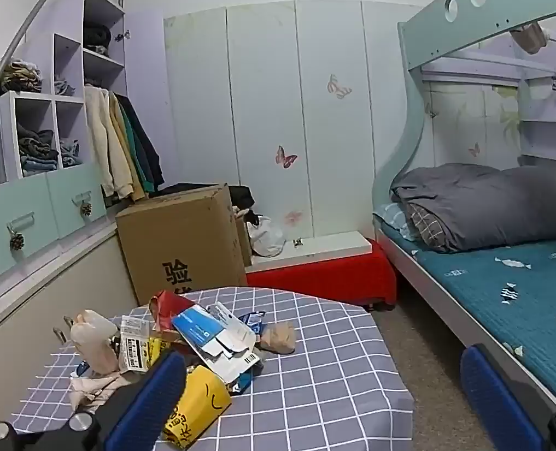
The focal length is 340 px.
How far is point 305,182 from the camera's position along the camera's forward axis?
193.2 cm

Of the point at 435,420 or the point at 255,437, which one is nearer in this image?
the point at 255,437

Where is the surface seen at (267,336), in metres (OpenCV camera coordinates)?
(-0.018, 0.159, 0.465)

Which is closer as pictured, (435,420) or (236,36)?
(435,420)

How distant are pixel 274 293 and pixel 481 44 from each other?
2.173 metres

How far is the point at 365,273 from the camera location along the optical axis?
169.2 cm

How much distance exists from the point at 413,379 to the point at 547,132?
176.5 centimetres

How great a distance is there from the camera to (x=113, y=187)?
1.353m

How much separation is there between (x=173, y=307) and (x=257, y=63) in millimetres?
1675

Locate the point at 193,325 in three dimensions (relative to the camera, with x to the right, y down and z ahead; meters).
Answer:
(-0.112, 0.126, 0.411)

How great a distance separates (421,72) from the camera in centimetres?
173.6

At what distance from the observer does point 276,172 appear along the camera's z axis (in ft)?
6.280

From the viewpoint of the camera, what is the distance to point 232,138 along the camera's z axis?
6.113ft

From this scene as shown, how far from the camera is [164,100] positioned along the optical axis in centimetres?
172.0

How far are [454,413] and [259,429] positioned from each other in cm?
103.0

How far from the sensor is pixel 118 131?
137.9 cm

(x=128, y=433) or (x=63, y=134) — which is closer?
(x=128, y=433)

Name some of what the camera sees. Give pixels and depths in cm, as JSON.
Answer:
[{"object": "cardboard box", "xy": [183, 239], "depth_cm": 126.1}, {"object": "red packet", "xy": [167, 308], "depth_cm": 43.4}, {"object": "blue-and-white box", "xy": [216, 338], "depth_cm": 40.3}, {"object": "plastic bag", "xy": [93, 340], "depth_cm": 38.6}, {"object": "red bench", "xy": [325, 275], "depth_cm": 169.0}, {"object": "yellow carton", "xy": [197, 406], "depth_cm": 31.6}]
